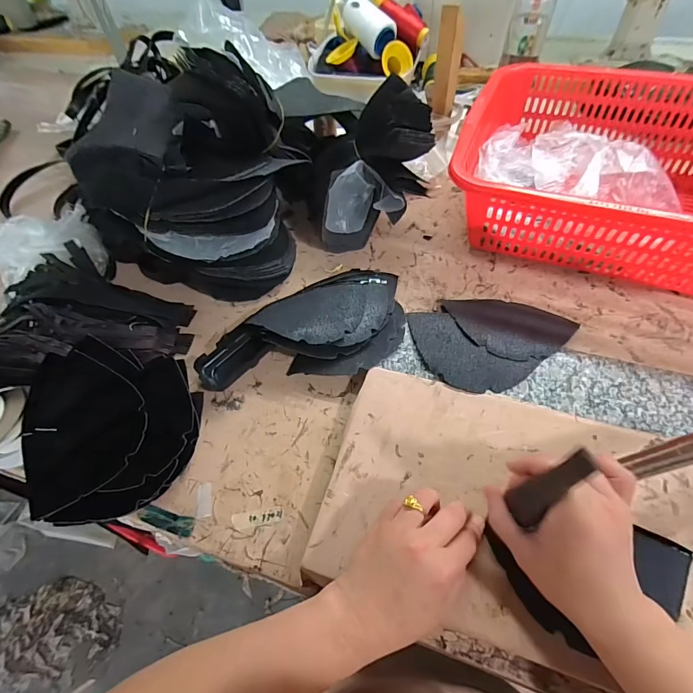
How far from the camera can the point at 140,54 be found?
2.472ft

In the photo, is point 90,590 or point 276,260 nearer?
point 276,260

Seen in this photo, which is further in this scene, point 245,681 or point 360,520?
point 360,520

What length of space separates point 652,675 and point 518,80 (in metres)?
0.702

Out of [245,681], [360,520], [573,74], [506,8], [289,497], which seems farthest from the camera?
[506,8]

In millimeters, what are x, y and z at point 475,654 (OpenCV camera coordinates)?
(103, 246, 305)

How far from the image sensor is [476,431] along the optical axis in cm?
38.7

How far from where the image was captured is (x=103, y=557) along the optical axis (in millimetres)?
997

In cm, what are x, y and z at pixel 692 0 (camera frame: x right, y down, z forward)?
(142.6, -142.6, 157.1)

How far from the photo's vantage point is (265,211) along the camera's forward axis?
1.608ft

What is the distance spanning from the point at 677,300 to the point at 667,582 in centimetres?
35.2

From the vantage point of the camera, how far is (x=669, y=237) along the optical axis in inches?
16.43

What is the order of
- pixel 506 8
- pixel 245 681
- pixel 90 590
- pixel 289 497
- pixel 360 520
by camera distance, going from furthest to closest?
pixel 90 590 → pixel 506 8 → pixel 289 497 → pixel 360 520 → pixel 245 681

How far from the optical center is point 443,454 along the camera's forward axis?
37.6cm

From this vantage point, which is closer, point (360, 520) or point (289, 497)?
point (360, 520)

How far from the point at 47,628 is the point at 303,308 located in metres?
1.084

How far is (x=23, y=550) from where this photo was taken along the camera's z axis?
1.008 metres

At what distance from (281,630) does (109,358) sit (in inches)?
13.13

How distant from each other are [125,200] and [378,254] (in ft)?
1.111

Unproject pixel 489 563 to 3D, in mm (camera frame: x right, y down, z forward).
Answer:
(121, 183, 321)

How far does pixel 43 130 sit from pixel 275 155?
67.3 cm

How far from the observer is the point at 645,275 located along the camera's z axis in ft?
1.579

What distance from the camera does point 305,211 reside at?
0.639m
